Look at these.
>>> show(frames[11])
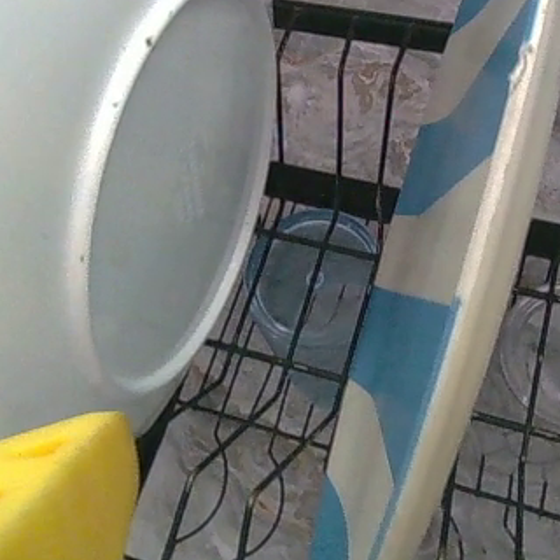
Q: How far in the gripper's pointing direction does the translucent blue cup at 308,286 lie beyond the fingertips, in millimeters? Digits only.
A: 181
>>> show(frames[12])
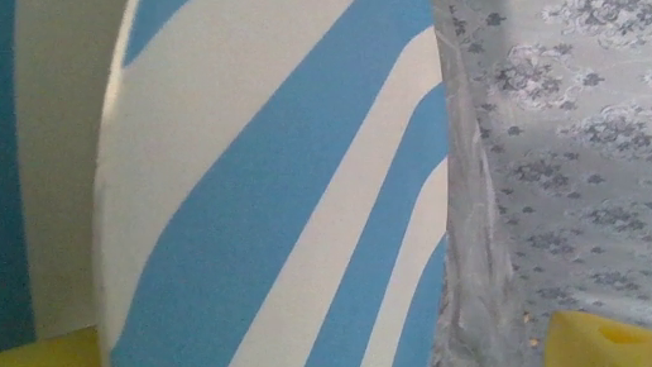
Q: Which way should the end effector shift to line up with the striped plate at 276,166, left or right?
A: left
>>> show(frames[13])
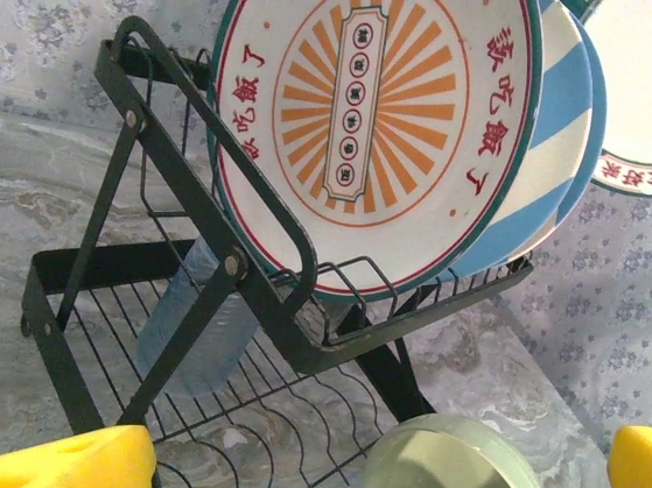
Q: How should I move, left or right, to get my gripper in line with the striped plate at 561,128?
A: right
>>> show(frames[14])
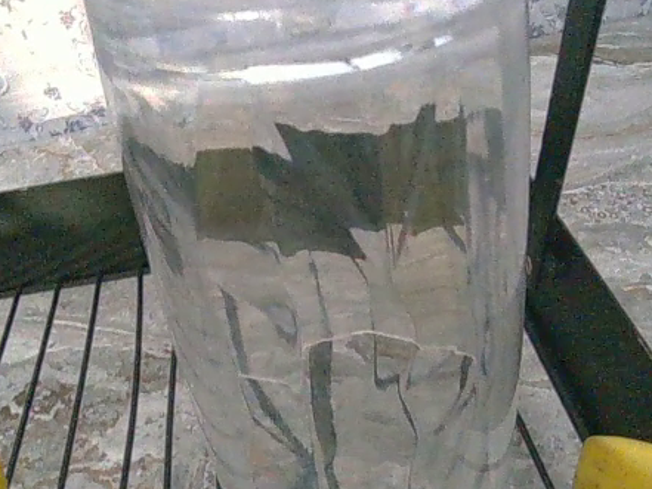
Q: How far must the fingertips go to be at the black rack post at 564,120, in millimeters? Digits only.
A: 105
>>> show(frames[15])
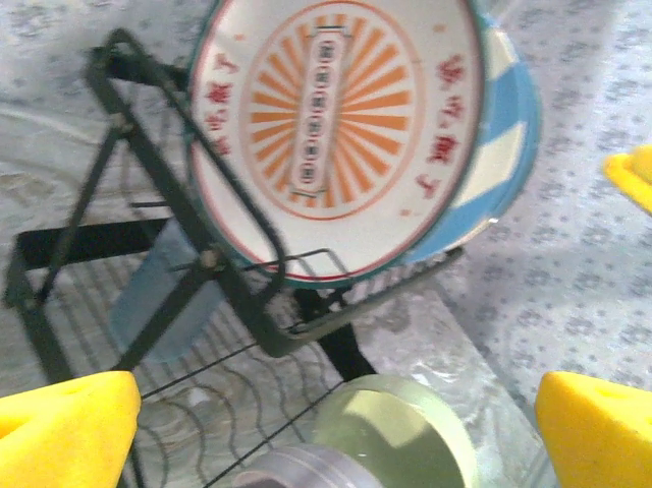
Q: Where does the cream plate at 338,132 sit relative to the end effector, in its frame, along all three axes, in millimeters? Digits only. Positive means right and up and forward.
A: [1, 31, 168]
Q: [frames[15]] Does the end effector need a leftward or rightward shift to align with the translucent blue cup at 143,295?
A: left
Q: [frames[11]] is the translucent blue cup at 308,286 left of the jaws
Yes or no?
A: yes
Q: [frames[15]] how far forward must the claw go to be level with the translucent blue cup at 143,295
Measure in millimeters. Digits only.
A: 210
